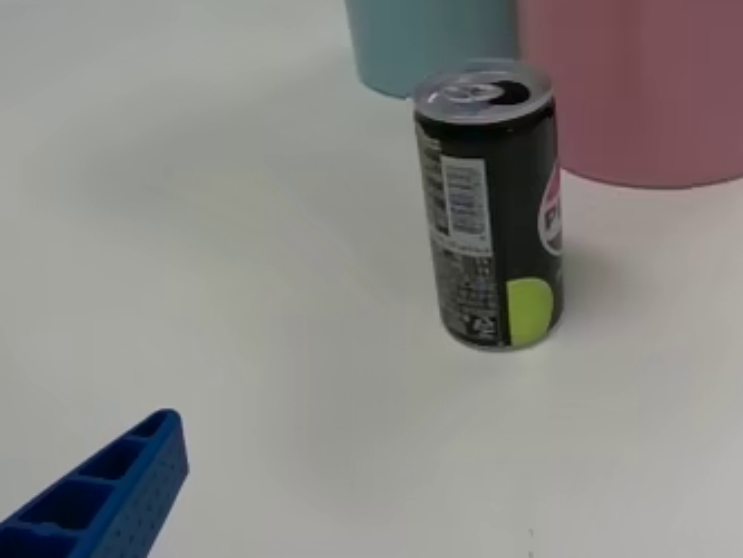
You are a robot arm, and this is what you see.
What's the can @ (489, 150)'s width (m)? 0.049 m
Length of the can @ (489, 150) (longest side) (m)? 0.113 m
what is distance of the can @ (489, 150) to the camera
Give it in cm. 30.4 cm
